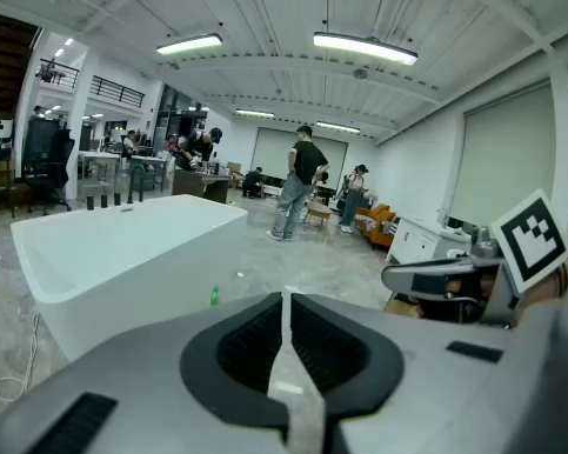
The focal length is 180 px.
(1) Is pixel (274, 236) nearer than 4 feet to the camera or not?
Solution: No.
(2) Is the bottle near (214, 294) nearer than 7 feet to the camera or not?
Solution: Yes.
(3) Is pixel (338, 244) nearer than 17 feet to the camera or not?
Solution: Yes.
(4) Is pixel (218, 232) nearer than 2 feet to the camera or not?
Solution: No.
(5) Is pixel (346, 279) nearer than 4 feet to the camera or not?
Solution: No.
(6) Is pixel (281, 204) nearer than 20 feet to the camera or not?
Solution: Yes.
